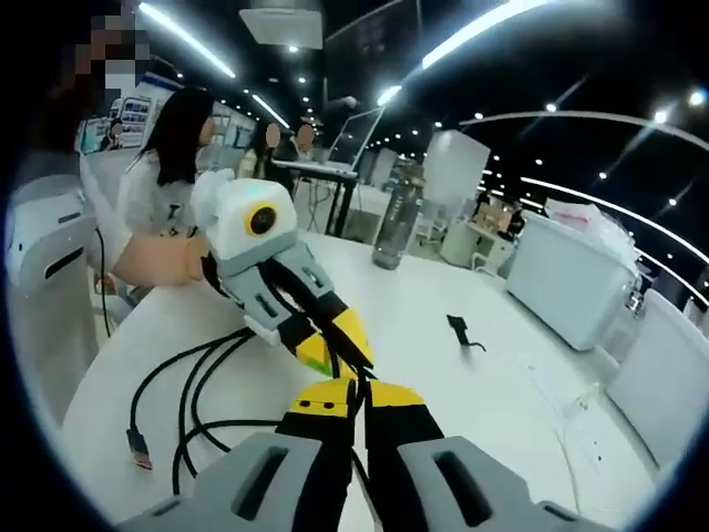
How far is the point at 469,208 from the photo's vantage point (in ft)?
12.832

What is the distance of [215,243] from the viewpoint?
5.23 inches

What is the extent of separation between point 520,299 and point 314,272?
69.6 cm

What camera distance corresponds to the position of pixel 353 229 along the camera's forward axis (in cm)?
211.3

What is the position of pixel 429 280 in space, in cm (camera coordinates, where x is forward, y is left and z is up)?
(56.3, -15.5, -3.5)

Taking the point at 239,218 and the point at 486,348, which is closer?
the point at 239,218

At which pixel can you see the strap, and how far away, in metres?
(461, 330), 0.376 metres

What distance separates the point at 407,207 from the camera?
0.483m

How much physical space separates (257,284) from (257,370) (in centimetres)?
9.6

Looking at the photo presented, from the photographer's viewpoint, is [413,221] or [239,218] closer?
[239,218]

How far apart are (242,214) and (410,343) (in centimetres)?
26.7

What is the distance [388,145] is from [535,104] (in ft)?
12.050

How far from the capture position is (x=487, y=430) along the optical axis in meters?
0.184

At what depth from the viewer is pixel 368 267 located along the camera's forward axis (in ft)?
1.732

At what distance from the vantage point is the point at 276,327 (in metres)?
0.155

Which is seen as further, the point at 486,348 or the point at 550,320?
the point at 550,320

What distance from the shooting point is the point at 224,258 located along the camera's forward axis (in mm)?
134

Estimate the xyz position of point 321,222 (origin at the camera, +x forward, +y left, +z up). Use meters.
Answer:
(1.880, 0.365, 0.366)
